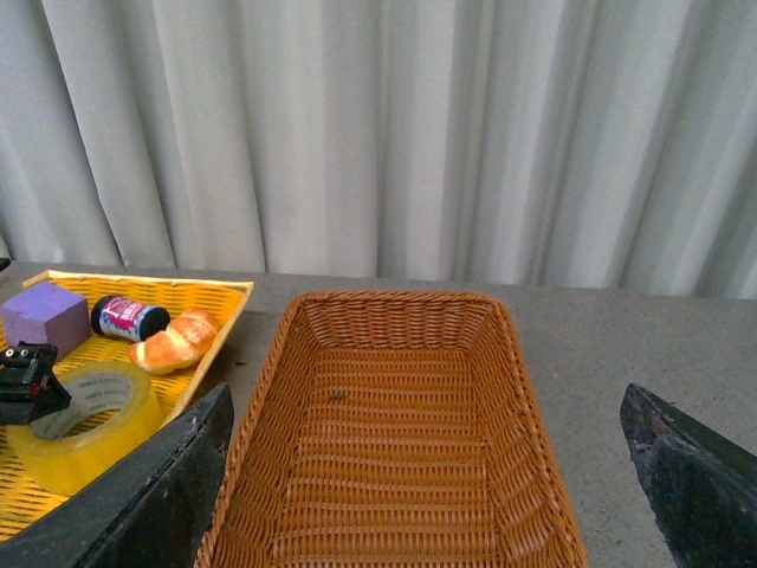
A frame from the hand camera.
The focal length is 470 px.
> Should you shift left or right to be lined up with the tape at column 62, row 464? Tell me briefly.
Looks like left.
> How far does the basket at column 390, row 446 lie from the point of view of this shot? A rough figure will do. Tell me briefly.
The basket at column 390, row 446 sits about 0.43m away.
> in gripper frame, up/down to the basket at column 390, row 446? A rough figure will do. Tell me briefly.
Looks like 0.27m down.
> remaining fingertip advance to the tape at column 62, row 464? A rough figure will do. Tell me briefly.
Around 0.17m to go.
